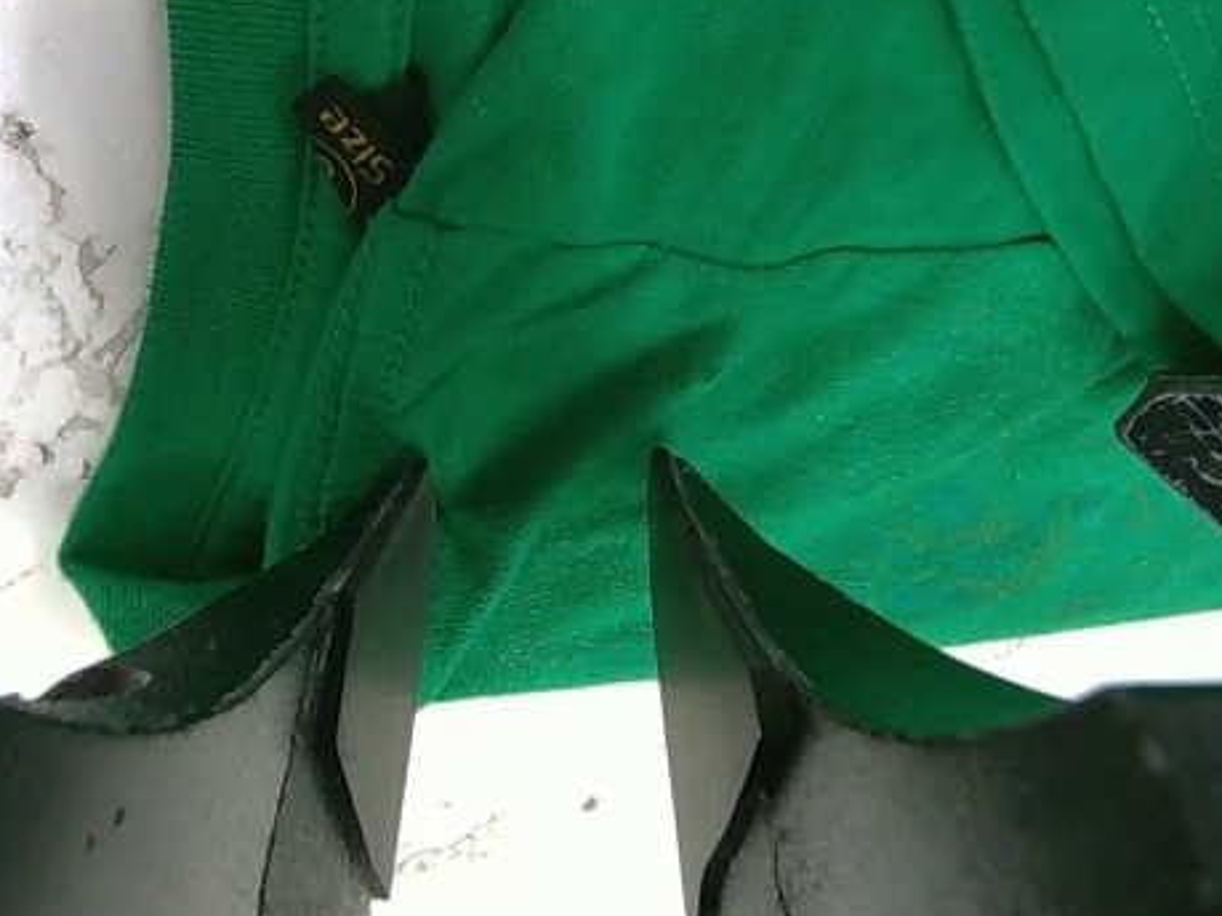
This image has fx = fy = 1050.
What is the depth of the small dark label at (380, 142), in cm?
11.9
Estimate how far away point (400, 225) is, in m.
0.122
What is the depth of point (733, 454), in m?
0.157
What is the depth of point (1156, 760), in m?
0.032
